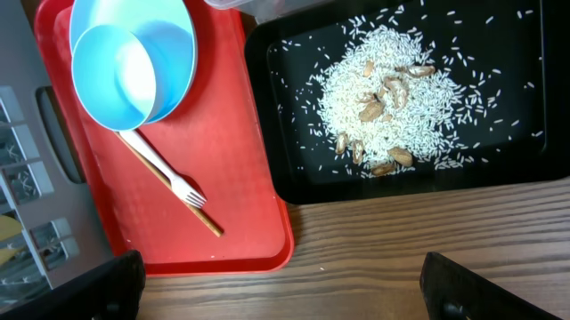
The three-part move needed to put the fingertips on the black tray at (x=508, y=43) is eight inches to the right, two inches up and eight inches forward.
From the fingertips, the distance to the white plastic fork comes to thirteen inches.
